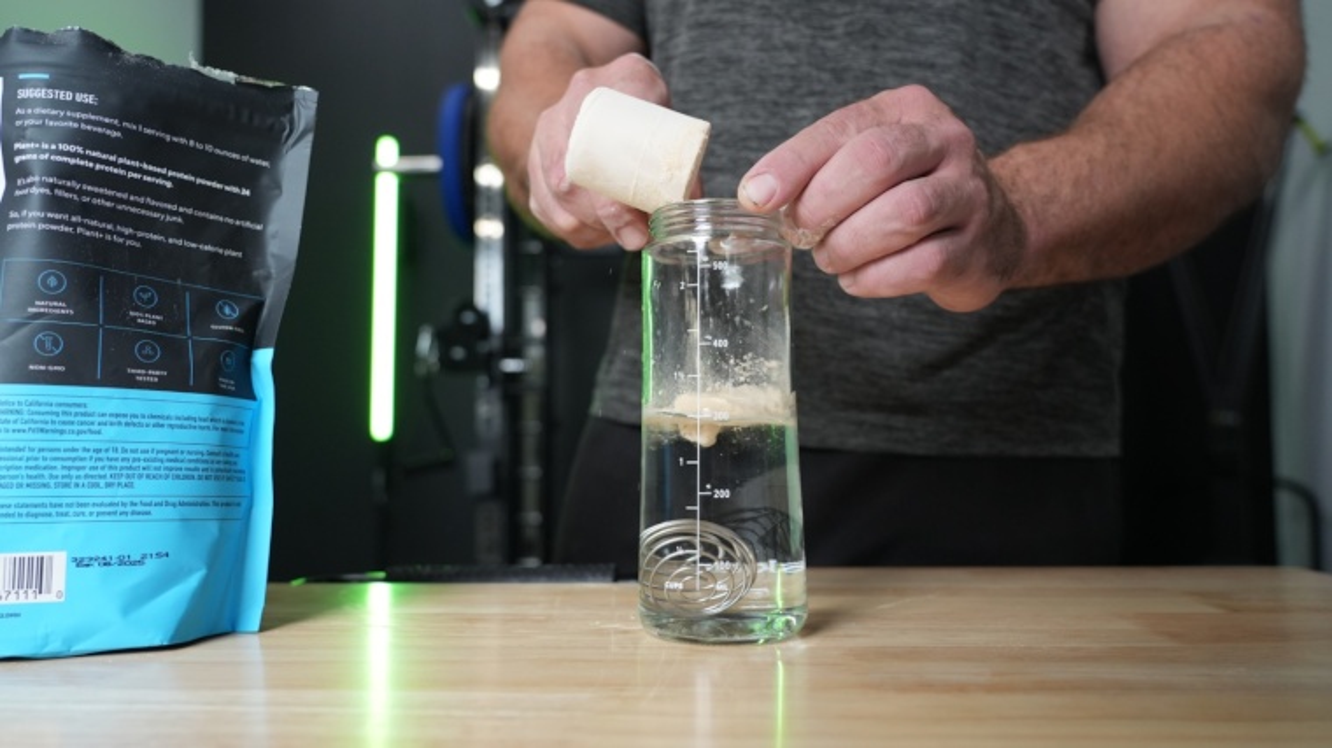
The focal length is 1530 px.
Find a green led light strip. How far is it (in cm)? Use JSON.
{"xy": [384, 296], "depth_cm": 261.1}
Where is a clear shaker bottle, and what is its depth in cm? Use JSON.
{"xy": [719, 431], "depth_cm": 67.4}
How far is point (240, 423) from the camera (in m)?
0.713
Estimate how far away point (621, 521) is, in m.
1.105
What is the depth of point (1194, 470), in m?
2.098
